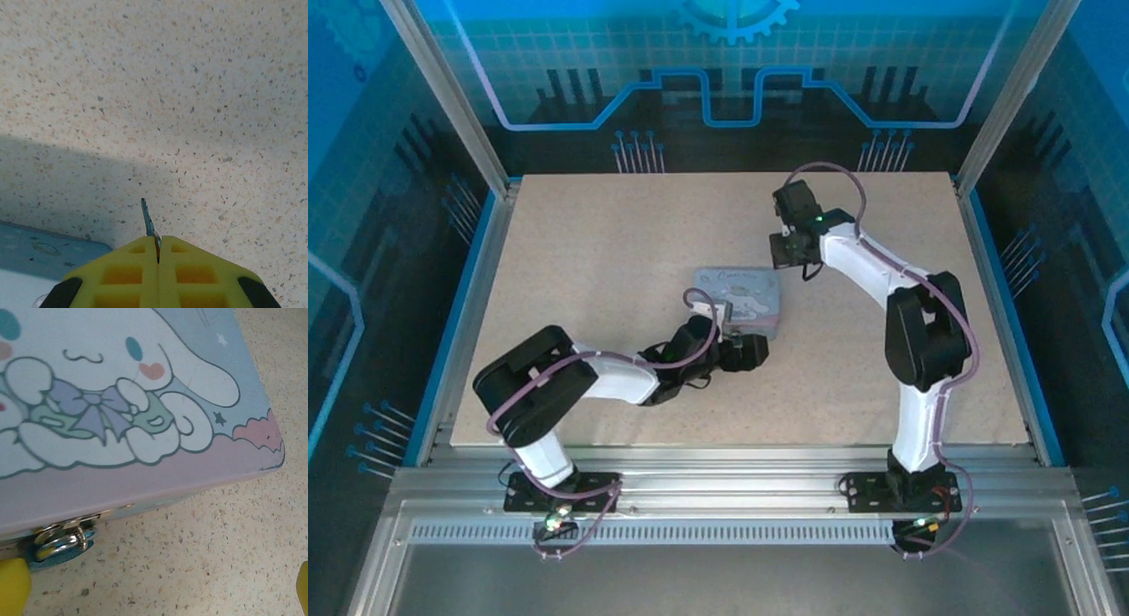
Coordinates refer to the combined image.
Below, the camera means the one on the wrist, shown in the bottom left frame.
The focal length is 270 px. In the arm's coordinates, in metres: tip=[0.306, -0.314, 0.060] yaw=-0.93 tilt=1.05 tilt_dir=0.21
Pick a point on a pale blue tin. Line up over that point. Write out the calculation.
Pale blue tin: at (110, 398)
Spot straight below the gripper: (104, 581)
Gap right in the image ≈ -0.037 m (measured parallel to the ground, though from here the point appears right of the landing spot)
Gap up in the image ≈ 0.039 m
Image right, in the arm's axes = (cos(yaw), sin(yaw)) = (cos(-0.93), sin(-0.93)) = (0.598, -0.802)
Image up, in the arm's axes = (-sin(yaw), cos(yaw)) = (0.802, 0.598)
Move = gap right × image right + gap up × image up = -0.037 × (0.598, -0.802) + 0.039 × (0.802, 0.598) = (0.009, 0.053) m
Target = tip + move = (0.306, -0.314) + (0.009, 0.053) = (0.315, -0.261) m
Distance to move = √(0.009² + 0.053²) = 0.054 m
Lined up already (within 0.02 m)? 0.054 ≥ 0.02, so no
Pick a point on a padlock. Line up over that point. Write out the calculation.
Padlock: at (60, 543)
Spot straight below the gripper: (104, 581)
Gap right in the image ≈ -0.029 m
Gap up in the image ≈ 0.012 m
Image right, in the arm's axes = (cos(yaw), sin(yaw)) = (cos(-0.93), sin(-0.93)) = (0.598, -0.802)
Image up, in the arm's axes = (-sin(yaw), cos(yaw)) = (0.802, 0.598)
Move = gap right × image right + gap up × image up = -0.029 × (0.598, -0.802) + 0.012 × (0.802, 0.598) = (-0.008, 0.030) m
Target = tip + move = (0.306, -0.314) + (-0.008, 0.030) = (0.298, -0.284) m
Distance to move = √((-0.008)² + 0.030²) = 0.031 m
Lined up already (within 0.02 m)? 0.031 ≥ 0.02, so no
